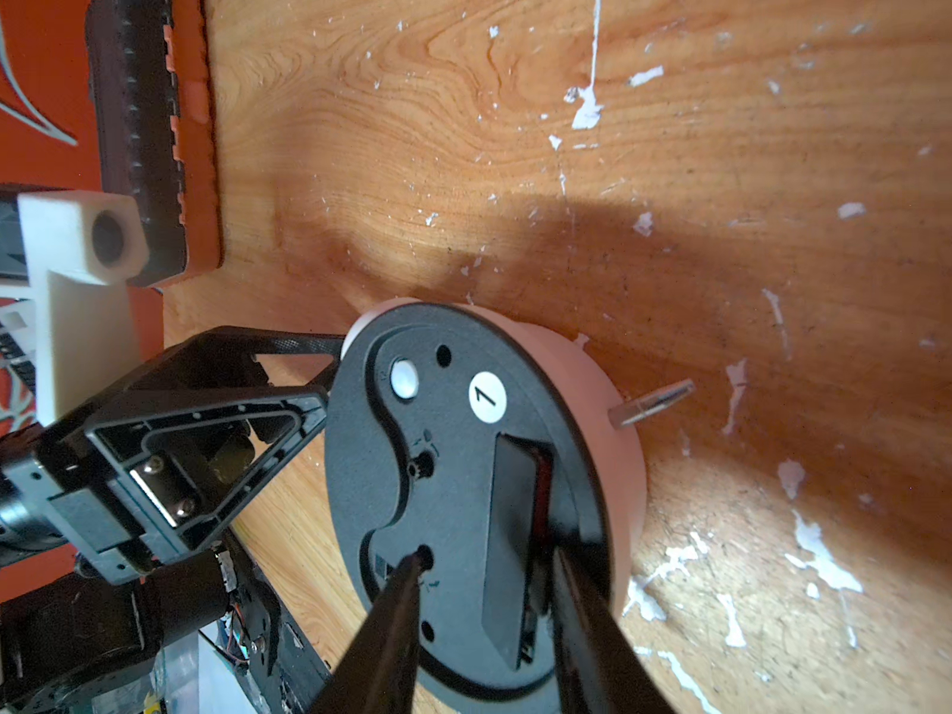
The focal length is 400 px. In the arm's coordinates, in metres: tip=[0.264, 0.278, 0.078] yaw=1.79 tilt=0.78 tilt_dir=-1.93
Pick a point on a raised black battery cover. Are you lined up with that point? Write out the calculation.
Raised black battery cover: at (513, 533)
Going straight down, the gripper lands at: (516, 558)
Gap right in the picture ~ -0.002 m
Gap up in the picture ~ 0.006 m
Picture right, in the arm's axes = (cos(yaw), sin(yaw)) = (cos(1.79), sin(1.79)) = (-0.217, 0.976)
Picture up, in the arm's axes = (-sin(yaw), cos(yaw)) = (-0.976, -0.217)
Move = gap right * picture right + gap up * picture up = -0.002 * (-0.217, 0.976) + 0.006 * (-0.976, -0.217) = (-0.005, -0.003) m
Goal = tip + move = (0.264, 0.278) + (-0.005, -0.003) = (0.259, 0.275) m
Distance to move = sqrt((-0.005)**2 + (-0.003)**2) = 0.006 m
Lined up (within 0.02 m)? 0.006 < 0.02, so yes
